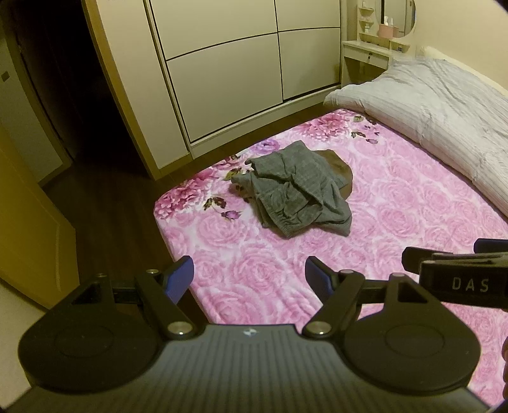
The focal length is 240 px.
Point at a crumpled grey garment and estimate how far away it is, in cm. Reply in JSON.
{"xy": [301, 197], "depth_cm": 56.9}
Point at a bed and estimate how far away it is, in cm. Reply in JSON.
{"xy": [412, 229], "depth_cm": 55.1}
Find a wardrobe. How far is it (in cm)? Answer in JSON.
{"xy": [229, 73], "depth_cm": 144.9}
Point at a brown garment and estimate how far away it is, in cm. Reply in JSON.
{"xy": [339, 168], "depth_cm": 69.5}
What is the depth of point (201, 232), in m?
0.61
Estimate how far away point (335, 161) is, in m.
0.72
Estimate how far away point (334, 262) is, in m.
0.52
